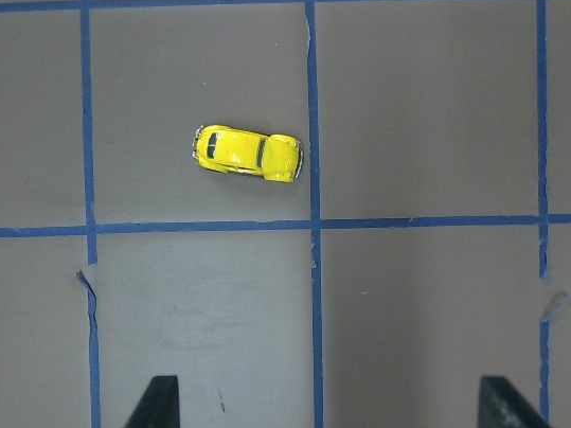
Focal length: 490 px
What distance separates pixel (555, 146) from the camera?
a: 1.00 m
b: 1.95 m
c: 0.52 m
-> c
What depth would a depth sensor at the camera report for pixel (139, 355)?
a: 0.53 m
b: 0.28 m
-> a
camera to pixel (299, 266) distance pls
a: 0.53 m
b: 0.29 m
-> a
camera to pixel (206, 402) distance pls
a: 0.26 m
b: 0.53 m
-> b
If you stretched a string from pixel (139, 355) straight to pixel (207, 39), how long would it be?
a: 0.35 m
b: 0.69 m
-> a
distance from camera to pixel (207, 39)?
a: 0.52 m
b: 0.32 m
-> a
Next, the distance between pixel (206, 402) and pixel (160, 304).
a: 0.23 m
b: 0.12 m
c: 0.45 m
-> b
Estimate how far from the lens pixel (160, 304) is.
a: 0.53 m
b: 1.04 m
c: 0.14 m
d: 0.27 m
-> a
